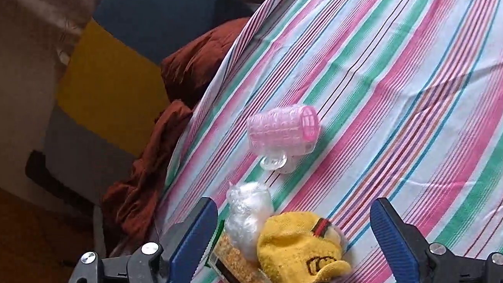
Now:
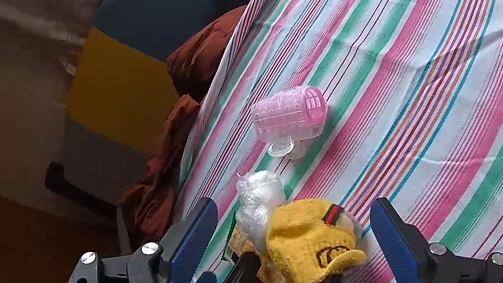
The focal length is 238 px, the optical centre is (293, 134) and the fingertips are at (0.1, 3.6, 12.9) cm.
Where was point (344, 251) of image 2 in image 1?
[332, 261]
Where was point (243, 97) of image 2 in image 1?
[237, 109]
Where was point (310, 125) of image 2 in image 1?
[304, 142]
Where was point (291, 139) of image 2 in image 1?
[284, 154]
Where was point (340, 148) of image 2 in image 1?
[330, 166]
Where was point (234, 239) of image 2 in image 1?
[219, 246]
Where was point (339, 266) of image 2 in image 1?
[327, 274]
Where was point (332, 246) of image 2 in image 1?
[320, 256]
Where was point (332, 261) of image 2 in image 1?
[322, 270]
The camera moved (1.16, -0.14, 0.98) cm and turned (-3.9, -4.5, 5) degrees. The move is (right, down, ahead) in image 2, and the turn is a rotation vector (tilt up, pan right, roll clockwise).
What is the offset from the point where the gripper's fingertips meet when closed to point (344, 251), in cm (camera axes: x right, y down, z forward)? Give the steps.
Match in image 1: (332, 261)
Lens distortion: large, but it has little effect on this depth
With the camera's turn undone = (332, 261) rotated by (3.9, 4.5, -5) degrees = (360, 238)
Disparity in x = 360 - 344 = 16 px
Pixels from centre = 360 - 293 = 67 px
Depth = (focal length * move right - pixels from centre * move ahead) / disparity = (238 * 1.16 - 67 * 0.98) / 16 = (276.08 - 65.66) / 16 = 210.42 / 16 = 13.2 cm
Right of the camera ~ 3.2 cm
Down from the camera ~ 7.3 cm
Offset = (right, down, depth) - fingertips = (3.2, 7.3, 13.2) - (0.1, 3.6, 12.9) = (3.1, 3.7, 0.3) cm
Between the fingers? no
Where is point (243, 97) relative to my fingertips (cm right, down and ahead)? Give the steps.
Match in image 1: (237, 109)
Lens distortion: small
With the camera's turn undone = (237, 109) rotated by (3.9, 4.5, -5) degrees = (253, 97)
Disparity in x = 253 - 243 = 10 px
Pixels from centre = 253 - 293 = -40 px
Depth = (focal length * move right - pixels from centre * move ahead) / disparity = (238 * 1.16 - (-40) * 0.98) / 10 = (276.08 - (-39.2)) / 10 = 315.28 / 10 = 31.5 cm
Right of the camera = (x - centre x) * depth / focal length = (243 - 293) * 31.5 / 238 = -6.6 cm
Down from the camera = (y - centre y) * depth / focal length = (97 - 134) * 31.5 / 238 = -4.9 cm
Offset = (right, down, depth) - fingertips = (-6.6, -4.9, 31.5) - (0.1, 3.6, 12.9) = (-6.7, -8.5, 18.6) cm
Between the fingers? no
